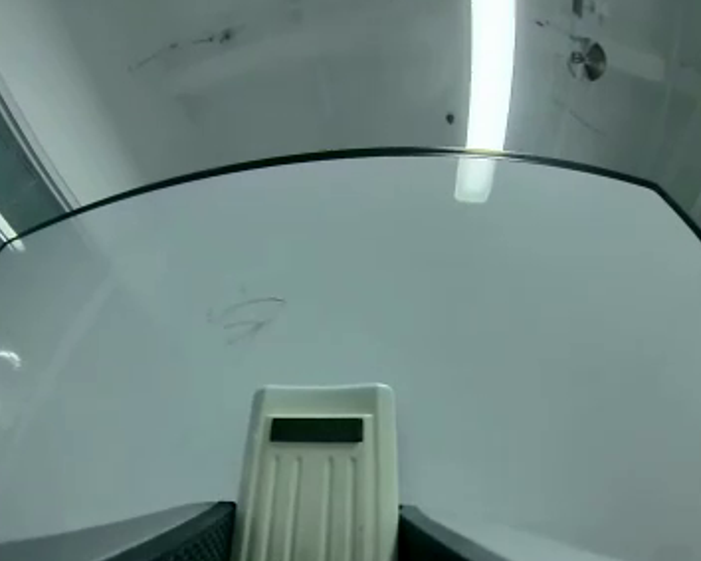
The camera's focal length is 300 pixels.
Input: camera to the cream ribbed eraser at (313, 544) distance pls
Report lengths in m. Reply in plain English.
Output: Maybe 0.062 metres.
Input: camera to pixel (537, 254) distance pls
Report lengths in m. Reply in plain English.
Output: Maybe 0.210 metres.
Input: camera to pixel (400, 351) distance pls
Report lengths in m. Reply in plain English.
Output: Maybe 0.153 metres.
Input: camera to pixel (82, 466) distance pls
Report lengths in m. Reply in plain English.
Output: Maybe 0.106 metres.
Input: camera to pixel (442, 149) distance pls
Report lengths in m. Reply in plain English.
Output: Maybe 0.369 metres.
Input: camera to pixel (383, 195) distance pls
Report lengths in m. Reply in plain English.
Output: Maybe 0.285 metres.
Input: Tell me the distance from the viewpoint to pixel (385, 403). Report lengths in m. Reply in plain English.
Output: Estimated at 0.095 metres.
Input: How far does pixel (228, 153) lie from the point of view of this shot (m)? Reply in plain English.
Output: Looks like 2.403 metres.
